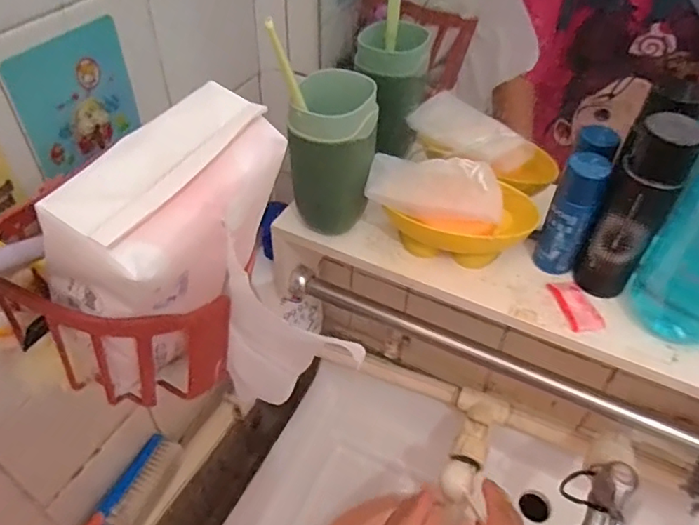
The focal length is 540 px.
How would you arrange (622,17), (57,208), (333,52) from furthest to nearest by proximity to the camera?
(622,17) > (333,52) > (57,208)

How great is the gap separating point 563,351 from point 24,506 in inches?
19.05

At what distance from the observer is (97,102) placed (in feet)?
1.07

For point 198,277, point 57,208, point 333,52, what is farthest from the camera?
point 333,52

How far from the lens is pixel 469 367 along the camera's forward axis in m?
0.64

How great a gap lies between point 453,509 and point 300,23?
18.64 inches

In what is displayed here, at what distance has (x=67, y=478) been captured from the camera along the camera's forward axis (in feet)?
1.43

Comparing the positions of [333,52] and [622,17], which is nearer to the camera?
[333,52]

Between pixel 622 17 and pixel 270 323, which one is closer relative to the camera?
pixel 270 323

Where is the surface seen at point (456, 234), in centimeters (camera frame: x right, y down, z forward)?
(7.9, -2.0, 39.3)

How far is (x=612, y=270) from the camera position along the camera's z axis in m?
0.39

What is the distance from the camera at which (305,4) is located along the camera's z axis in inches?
17.94

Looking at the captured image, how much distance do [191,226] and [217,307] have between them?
0.249 feet

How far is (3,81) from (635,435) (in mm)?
584

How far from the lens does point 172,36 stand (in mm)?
371

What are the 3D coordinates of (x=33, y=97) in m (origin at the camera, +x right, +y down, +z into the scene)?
(-0.169, -0.088, 0.287)

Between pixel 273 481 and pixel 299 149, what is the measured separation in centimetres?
42.1

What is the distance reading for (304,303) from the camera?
0.61 meters

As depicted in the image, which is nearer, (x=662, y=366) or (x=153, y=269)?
(x=153, y=269)

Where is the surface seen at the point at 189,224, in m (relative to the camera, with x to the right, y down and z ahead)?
(-0.066, -0.016, 0.223)

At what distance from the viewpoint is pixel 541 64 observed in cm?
85.8

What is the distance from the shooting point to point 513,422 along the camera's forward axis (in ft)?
1.88

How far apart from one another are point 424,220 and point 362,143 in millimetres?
74
